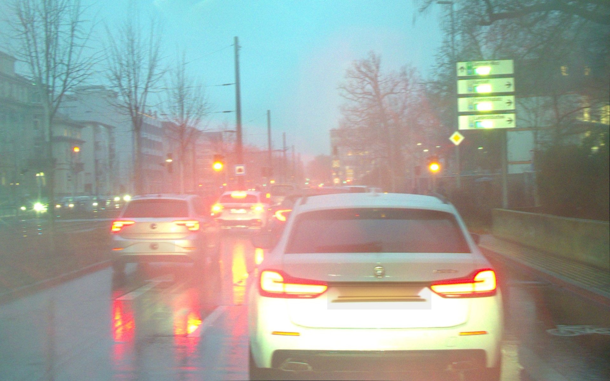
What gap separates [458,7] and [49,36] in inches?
621

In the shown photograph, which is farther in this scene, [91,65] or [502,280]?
[91,65]

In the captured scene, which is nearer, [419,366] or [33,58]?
[419,366]

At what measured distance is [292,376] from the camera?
711 cm

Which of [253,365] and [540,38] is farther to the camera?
[540,38]

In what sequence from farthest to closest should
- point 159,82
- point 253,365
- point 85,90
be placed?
point 159,82 → point 85,90 → point 253,365

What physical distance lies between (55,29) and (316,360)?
17.6m

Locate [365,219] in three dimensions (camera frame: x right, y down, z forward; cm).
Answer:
(41, 22, 720)

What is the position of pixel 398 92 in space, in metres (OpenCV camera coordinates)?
(3.05, -2.99, 34.75)

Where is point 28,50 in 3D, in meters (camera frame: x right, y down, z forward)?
(-5.90, -2.91, 23.45)

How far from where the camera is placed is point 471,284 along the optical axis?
7.11m

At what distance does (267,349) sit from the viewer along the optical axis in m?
7.18

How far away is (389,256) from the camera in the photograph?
283 inches

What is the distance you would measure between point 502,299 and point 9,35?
58.5 ft

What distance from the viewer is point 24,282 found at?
16.5 meters

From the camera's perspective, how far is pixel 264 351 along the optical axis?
7170 mm

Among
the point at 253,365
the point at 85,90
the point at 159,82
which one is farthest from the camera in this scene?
the point at 159,82

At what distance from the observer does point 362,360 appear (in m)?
7.05

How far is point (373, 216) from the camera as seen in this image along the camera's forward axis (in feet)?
23.9

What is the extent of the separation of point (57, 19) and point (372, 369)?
59.3 feet

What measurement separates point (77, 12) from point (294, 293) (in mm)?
17284

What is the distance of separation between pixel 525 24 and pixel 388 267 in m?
28.2

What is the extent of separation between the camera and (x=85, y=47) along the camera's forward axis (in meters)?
22.5
